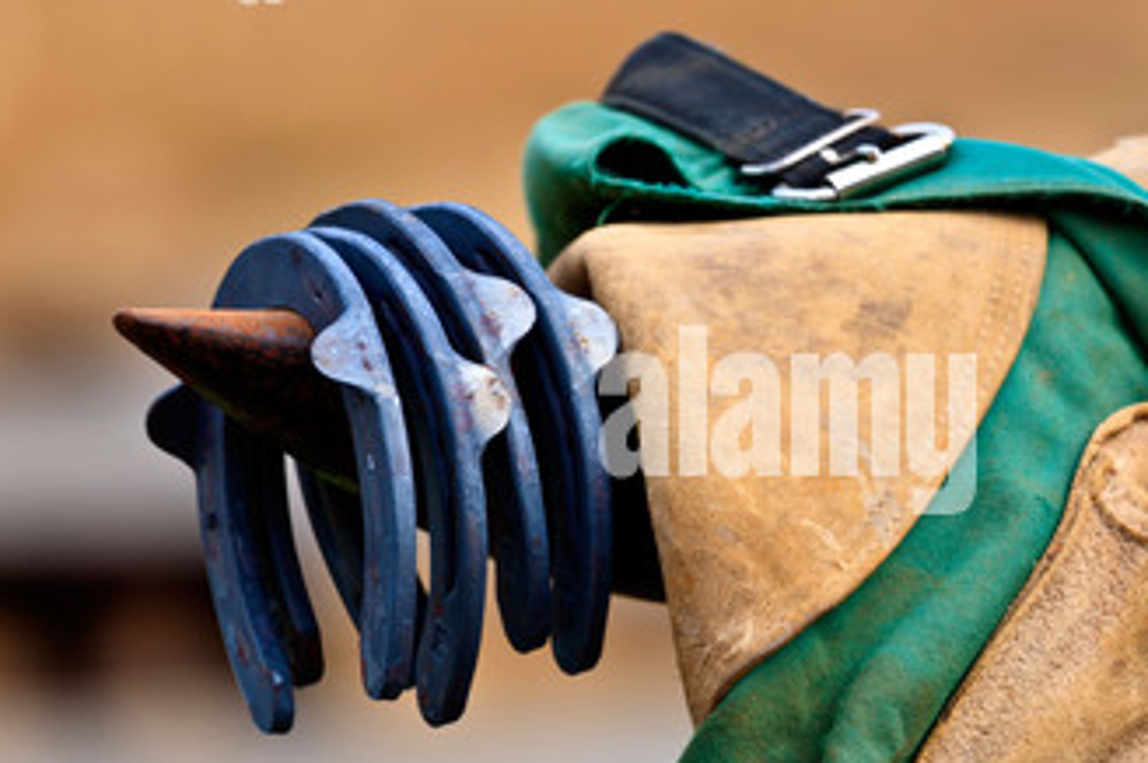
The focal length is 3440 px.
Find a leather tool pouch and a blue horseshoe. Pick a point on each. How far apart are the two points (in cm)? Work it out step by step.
Leather tool pouch: pixel (1097, 705), depth ≈ 95.9 cm
Blue horseshoe: pixel (439, 460), depth ≈ 93.3 cm
Difference across the image ≈ 19.3 cm
Depth difference = 95.9 - 93.3 = 2.6 cm
Total distance = √(difference across the image² + depth difference²) = √(19.3² + 2.6²) = 19.5 cm
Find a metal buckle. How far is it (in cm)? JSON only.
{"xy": [859, 159], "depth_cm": 104.6}
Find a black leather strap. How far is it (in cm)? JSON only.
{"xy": [740, 113], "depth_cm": 107.1}
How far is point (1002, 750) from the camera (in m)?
0.94
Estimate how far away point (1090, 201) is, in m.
1.03
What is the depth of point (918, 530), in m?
0.96
